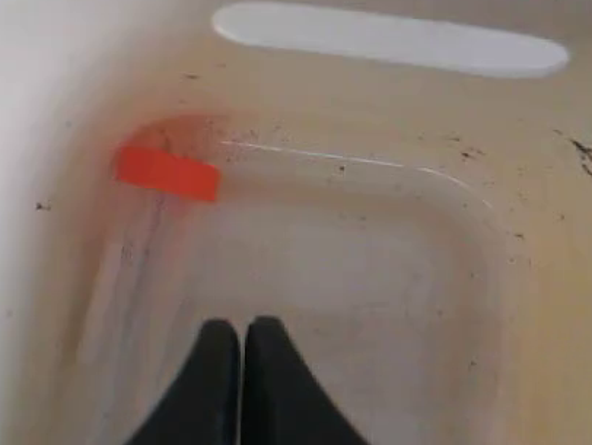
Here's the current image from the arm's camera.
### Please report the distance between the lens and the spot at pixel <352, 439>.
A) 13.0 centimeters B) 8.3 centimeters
B) 8.3 centimeters

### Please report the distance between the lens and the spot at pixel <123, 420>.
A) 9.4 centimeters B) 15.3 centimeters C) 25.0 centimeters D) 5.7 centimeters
C) 25.0 centimeters

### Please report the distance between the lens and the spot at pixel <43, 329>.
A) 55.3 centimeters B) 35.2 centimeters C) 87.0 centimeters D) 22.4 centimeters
D) 22.4 centimeters

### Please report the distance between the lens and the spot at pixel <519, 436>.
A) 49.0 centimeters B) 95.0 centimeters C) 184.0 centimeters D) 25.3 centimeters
D) 25.3 centimeters

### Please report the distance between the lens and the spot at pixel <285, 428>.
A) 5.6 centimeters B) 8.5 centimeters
B) 8.5 centimeters

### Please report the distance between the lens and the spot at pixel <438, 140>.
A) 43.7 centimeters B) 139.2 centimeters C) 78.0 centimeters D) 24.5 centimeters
D) 24.5 centimeters

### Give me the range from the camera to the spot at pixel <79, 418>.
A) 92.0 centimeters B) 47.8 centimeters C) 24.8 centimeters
C) 24.8 centimeters

